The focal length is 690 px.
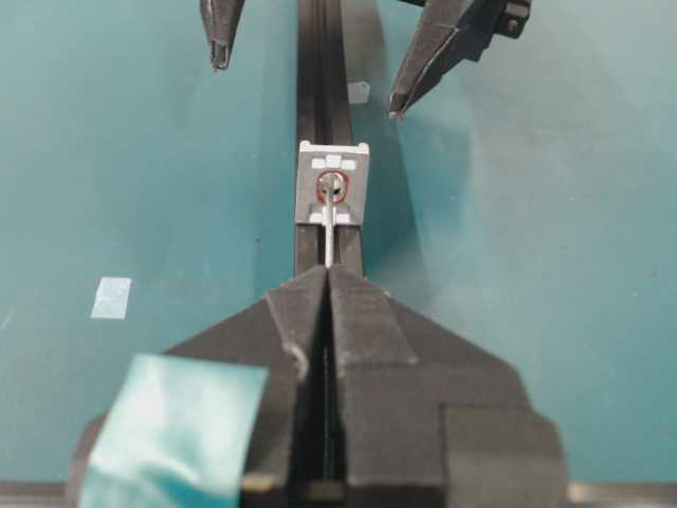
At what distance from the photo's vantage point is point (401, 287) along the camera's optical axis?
0.238 m

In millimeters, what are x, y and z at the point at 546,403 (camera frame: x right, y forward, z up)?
(64, 208, -42)

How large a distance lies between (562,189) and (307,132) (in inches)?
4.50

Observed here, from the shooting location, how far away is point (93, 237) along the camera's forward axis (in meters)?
0.243

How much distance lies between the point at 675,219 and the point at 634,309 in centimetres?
5.8

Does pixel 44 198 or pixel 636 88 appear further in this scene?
pixel 636 88

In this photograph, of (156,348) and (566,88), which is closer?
(156,348)

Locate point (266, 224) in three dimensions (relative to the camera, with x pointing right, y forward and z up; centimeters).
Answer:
(-2.5, 25.3, 1.4)

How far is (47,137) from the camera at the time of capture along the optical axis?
0.281m

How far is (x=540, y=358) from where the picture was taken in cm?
22.0

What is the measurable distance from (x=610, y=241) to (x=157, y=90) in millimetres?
203

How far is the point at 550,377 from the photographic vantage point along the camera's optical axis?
0.216m

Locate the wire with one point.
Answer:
(329,234)

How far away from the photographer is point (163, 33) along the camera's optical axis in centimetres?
34.5

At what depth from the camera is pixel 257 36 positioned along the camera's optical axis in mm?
348

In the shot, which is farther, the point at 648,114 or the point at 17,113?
the point at 648,114

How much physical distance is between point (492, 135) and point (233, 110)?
0.378 feet

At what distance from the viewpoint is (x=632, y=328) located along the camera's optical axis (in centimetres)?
23.2
